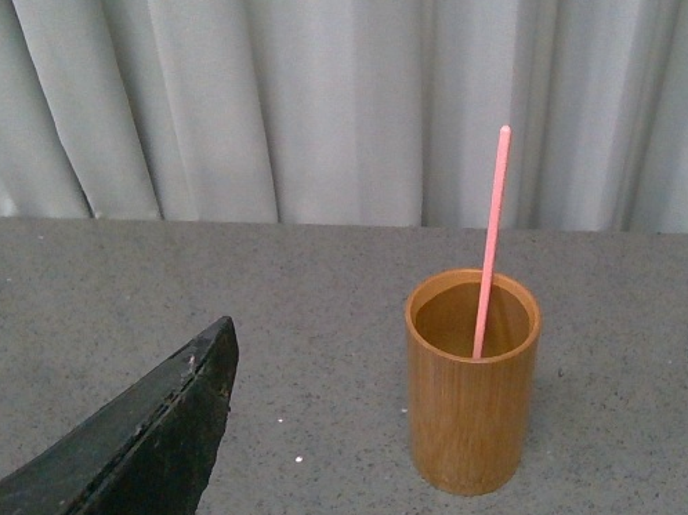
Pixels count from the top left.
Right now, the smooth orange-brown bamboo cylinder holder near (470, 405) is 9.2 inches from the gripper tips.
